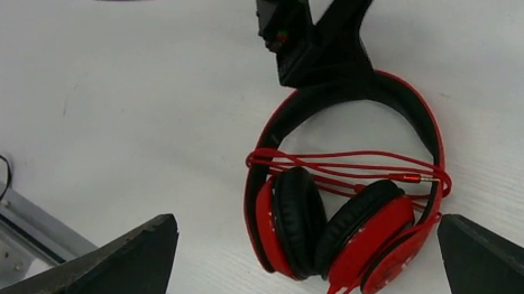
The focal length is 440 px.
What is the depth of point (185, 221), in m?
0.444
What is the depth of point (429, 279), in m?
0.349
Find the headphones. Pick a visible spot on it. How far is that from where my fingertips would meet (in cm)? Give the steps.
Where the fingertips would meet: at (307, 216), depth: about 14.9 cm
Headphones: at (366, 245), depth: about 29.4 cm
Ahead = object depth - fingertip depth = 29.4 - 14.9 = 14.5 cm
Right of the fingertips: about 3.7 cm
Down from the fingertips: about 4.2 cm
Total distance = sqrt(ahead^2 + right^2 + down^2) = sqrt(14.5^2 + 3.7^2 + 4.2^2) = 15.5 cm
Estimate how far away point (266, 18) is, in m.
0.311
